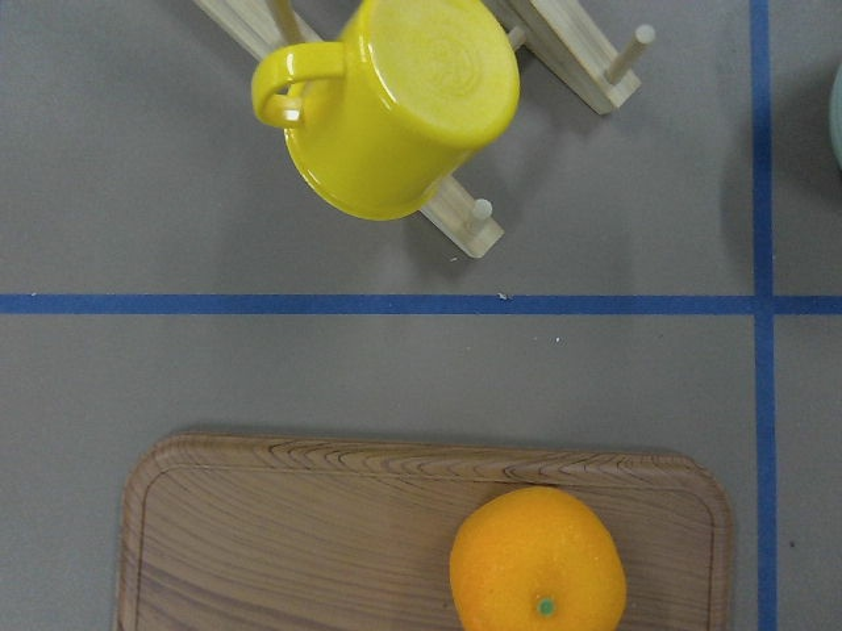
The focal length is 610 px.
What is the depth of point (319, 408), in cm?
31.1
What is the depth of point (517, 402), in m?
0.311
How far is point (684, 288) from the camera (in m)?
0.312
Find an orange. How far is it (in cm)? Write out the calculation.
Location: (536, 565)
Edges: (450, 558), (619, 558)
Apparent size = 619 - 450 = 169 px
Physical size: about 7.2 cm
Depth = focal length * physical size / apparent size = 610 * 7.2 / 169 = 26.0 cm
